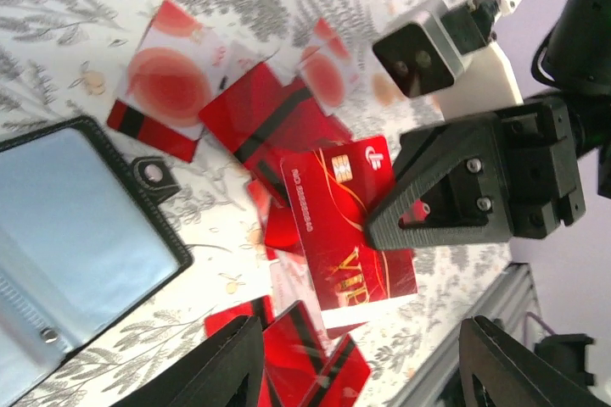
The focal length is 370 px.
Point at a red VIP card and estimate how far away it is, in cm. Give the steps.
Position in the image: (338, 177)
Edges: (332, 147), (372, 317)
Size in the image = √((372 - 332)² + (317 - 147)²) = 175 px
Physical size ≈ 8.3 cm
Depth = focal length · physical size / size in the image = 370 · 8.3 / 175 = 17.5 cm
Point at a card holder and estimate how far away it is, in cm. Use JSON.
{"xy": [91, 250], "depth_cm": 18.9}
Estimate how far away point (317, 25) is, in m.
0.367
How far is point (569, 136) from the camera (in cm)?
17.6
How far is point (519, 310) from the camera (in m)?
0.673
